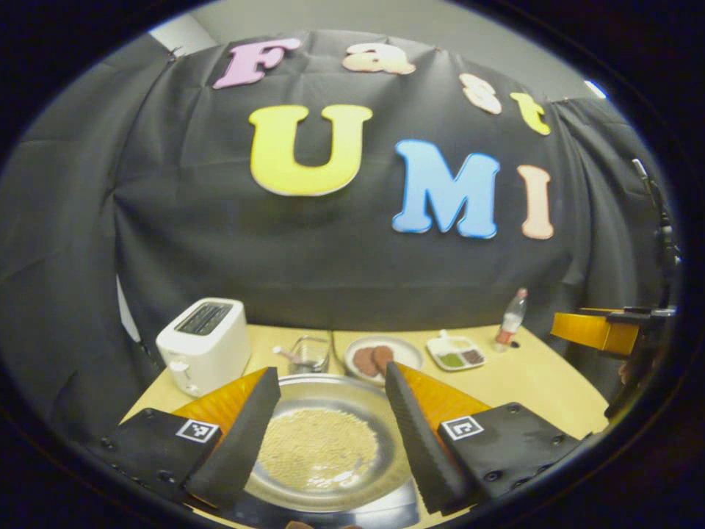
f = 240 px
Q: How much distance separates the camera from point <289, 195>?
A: Its depth is about 52.8 cm.
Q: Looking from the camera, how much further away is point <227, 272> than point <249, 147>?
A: By about 11.4 cm.
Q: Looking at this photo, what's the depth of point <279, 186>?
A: 52.1 cm, roughly.
